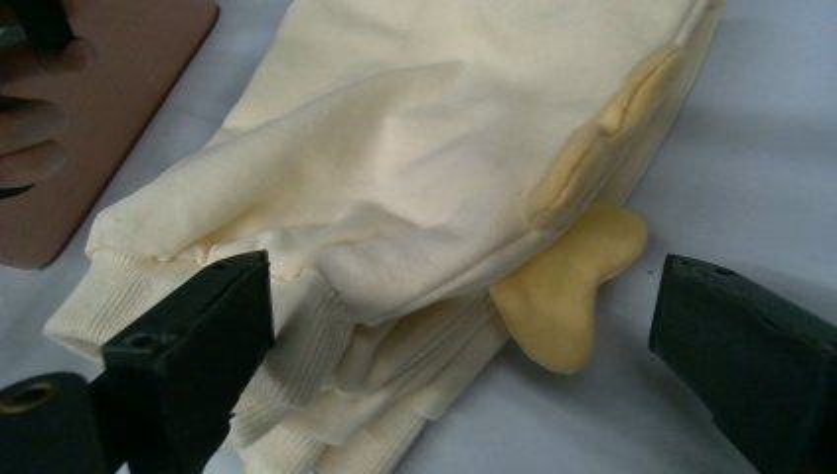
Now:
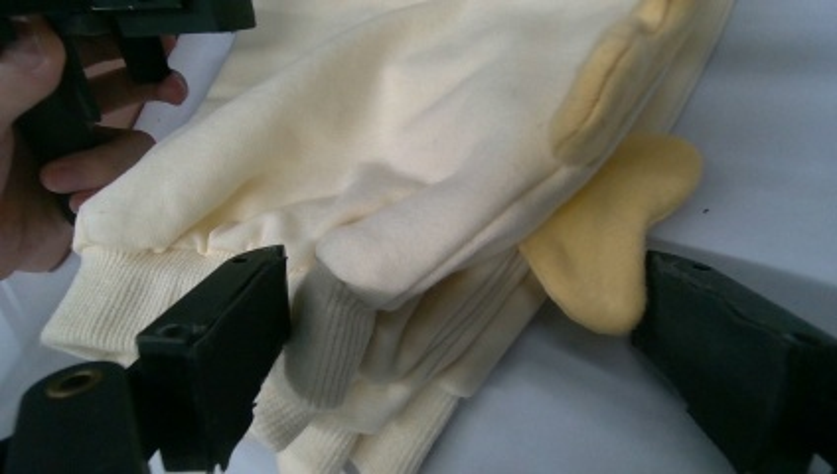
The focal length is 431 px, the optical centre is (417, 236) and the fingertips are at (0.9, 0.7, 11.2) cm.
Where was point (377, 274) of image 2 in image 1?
[368, 291]
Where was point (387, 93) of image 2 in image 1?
[387, 140]
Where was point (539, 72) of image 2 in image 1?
[522, 146]
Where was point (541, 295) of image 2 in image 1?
[505, 333]
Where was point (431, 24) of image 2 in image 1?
[431, 84]
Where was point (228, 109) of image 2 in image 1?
[242, 140]
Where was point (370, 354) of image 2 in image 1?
[343, 366]
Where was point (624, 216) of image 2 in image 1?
[580, 272]
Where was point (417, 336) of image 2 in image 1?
[391, 355]
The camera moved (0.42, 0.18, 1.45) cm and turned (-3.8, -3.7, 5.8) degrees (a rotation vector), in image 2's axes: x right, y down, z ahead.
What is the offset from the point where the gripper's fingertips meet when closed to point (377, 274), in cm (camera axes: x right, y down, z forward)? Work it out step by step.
Match in image 1: (368, 291)
Lens distortion: small
Corrected for the turn = (368, 291) rotated by (3.8, 3.7, -5.8) degrees = (401, 265)
Disparity in x = 401 - 377 = 24 px
Pixels from centre = 401 - 417 = -16 px
Depth = (focal length * move right - pixels from centre * move ahead) / disparity = (431 * 0.42 - (-16) * 1.45) / 24 = (181.02 - (-23.2)) / 24 = 204.22 / 24 = 8.5 cm
Right of the camera = (x - centre x) * depth / focal length = (377 - 417) * 8.5 / 431 = -0.8 cm
Down from the camera = (y - centre y) * depth / focal length = (274 - 236) * 8.5 / 431 = 0.7 cm
Offset = (right, down, depth) - fingertips = (-0.8, 0.7, 8.5) - (0.9, 0.7, 11.2) = (-1.7, 0.0, -2.7) cm
Between the fingers? maybe
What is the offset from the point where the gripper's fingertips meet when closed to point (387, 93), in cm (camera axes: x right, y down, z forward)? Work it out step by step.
Match in image 1: (387, 140)
Lens distortion: small
Corrected for the turn = (387, 140) rotated by (3.8, 3.7, -5.8) degrees = (403, 112)
Disparity in y = 112 - 93 = 19 px
Pixels from centre = 112 - 236 = -124 px
Depth = (focal length * move down - pixels from centre * move ahead) / disparity = (431 * 0.18 - (-124) * 1.45) / 19 = (77.58 - (-179.8)) / 19 = 257.38 / 19 = 13.5 cm
Right of the camera = (x - centre x) * depth / focal length = (387 - 417) * 13.5 / 431 = -0.9 cm
Down from the camera = (y - centre y) * depth / focal length = (93 - 236) * 13.5 / 431 = -4.5 cm
Offset = (right, down, depth) - fingertips = (-0.9, -4.5, 13.5) - (0.9, 0.7, 11.2) = (-1.8, -5.2, 2.3) cm
Between the fingers? no
